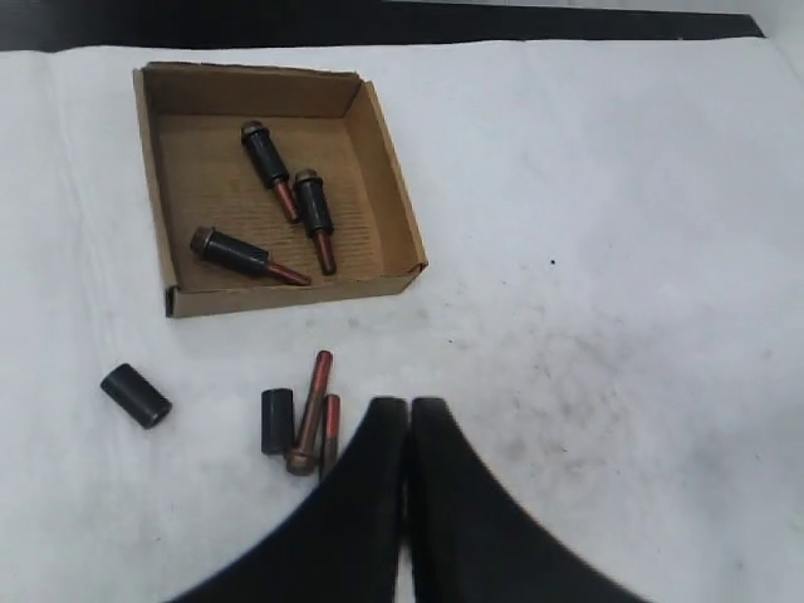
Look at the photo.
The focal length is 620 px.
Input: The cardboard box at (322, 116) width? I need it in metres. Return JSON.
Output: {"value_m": 0.156}
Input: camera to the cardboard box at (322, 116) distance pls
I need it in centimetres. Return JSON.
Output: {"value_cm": 46.0}
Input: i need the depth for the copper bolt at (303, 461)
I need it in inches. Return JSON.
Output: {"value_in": 13.2}
